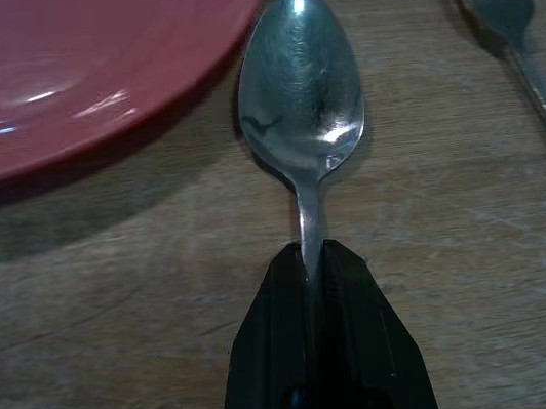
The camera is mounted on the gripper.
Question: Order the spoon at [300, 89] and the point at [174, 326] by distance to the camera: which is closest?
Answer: The point at [174, 326]

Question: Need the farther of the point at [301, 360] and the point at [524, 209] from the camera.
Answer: The point at [524, 209]

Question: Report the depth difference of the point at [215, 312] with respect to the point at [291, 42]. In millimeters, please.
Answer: -23 millimeters

